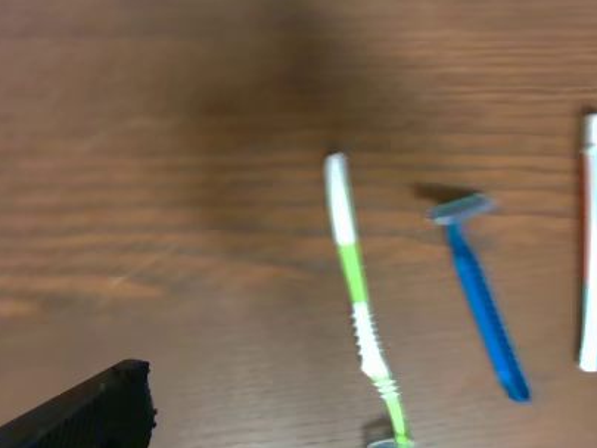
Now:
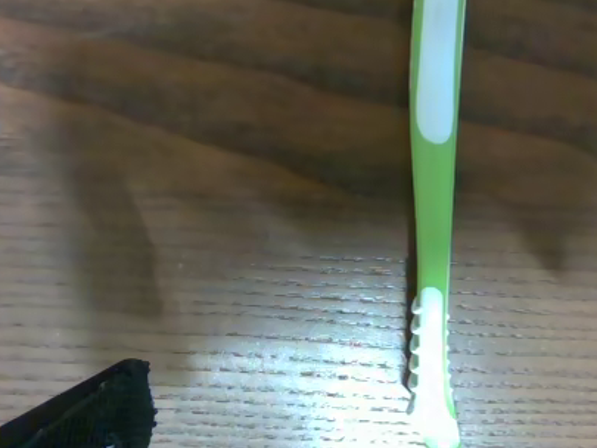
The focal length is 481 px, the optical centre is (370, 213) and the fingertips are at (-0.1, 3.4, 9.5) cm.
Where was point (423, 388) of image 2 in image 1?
[364, 351]
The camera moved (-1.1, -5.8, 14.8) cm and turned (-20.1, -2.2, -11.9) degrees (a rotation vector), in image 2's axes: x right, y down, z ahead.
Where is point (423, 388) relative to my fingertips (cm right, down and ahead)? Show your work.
Match in image 1: (364, 351)
Lens distortion: small
With the camera's turn undone = (364, 351) rotated by (20.1, 2.2, 11.9) degrees = (372, 178)
Disparity in y = 178 - 388 = -210 px
Pixels from centre = 178 - 213 = -35 px
Depth = (focal length * move down - pixels from centre * move ahead) / disparity = (481 * (-5.8) - (-35) * 14.8) / (-210) = (-2789.8 - (-518)) / (-210) = -2271.8 / (-210) = 10.8 cm
Right of the camera = (x - centre x) * depth / focal length = (423 - 370) * 10.8 / 481 = 1.2 cm
Down from the camera = (y - centre y) * depth / focal length = (388 - 213) * 10.8 / 481 = 3.9 cm
From the fingertips = (right, down, depth) - fingertips = (1.2, 3.9, 10.8) - (-0.1, 3.4, 9.5) = (1.3, 0.5, 1.3) cm
Between the fingers? maybe
